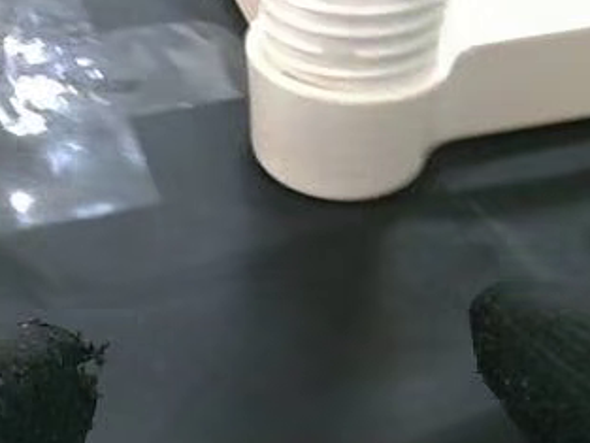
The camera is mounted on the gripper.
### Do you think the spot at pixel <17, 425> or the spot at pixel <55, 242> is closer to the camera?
The closer one is the spot at pixel <17, 425>.

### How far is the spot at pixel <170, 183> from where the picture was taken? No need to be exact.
Maybe 21 cm.

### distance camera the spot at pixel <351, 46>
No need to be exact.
Around 19 cm.

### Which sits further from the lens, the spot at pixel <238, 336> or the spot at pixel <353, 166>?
That would be the spot at pixel <353, 166>.

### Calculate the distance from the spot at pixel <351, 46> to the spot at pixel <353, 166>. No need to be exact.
Approximately 3 cm.

